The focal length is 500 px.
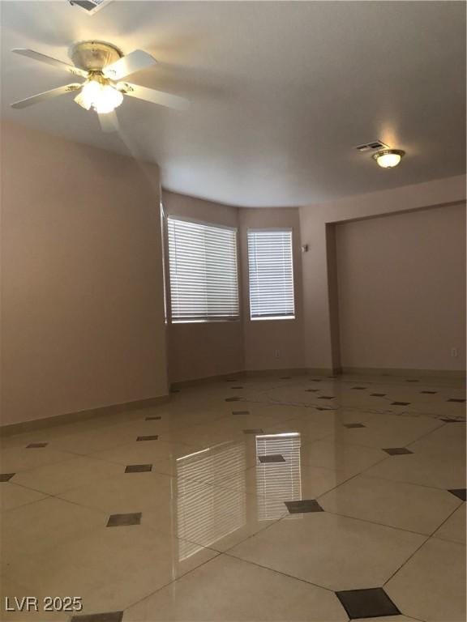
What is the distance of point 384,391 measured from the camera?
6.16 m

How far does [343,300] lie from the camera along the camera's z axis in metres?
8.30

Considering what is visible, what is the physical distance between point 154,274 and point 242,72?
107 inches

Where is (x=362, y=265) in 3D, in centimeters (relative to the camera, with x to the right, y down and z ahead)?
(210, -74, 807)

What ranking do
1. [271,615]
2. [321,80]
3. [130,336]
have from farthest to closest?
[130,336], [321,80], [271,615]

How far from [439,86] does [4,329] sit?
14.0 ft

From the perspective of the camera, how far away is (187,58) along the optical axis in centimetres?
352

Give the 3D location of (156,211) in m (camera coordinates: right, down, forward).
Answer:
(-0.92, -1.19, 5.96)

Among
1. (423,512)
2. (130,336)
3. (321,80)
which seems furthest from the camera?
(130,336)

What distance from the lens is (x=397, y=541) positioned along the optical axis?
6.77ft

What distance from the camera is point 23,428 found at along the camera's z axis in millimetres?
4473

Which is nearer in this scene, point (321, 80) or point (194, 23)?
point (194, 23)

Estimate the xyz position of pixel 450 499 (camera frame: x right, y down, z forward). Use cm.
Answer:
(109, 95, 250)

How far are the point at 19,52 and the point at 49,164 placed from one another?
85.7 inches

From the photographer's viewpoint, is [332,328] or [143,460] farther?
[332,328]

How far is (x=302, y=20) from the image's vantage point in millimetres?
3156

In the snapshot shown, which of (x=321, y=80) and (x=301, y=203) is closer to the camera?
(x=321, y=80)

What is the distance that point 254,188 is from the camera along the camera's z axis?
7078 mm

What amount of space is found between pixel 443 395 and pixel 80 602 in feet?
16.2

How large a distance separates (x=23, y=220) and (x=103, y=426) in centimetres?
205

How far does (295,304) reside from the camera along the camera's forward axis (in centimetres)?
843

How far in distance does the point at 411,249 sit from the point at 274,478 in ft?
18.2

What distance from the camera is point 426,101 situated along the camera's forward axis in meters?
4.43
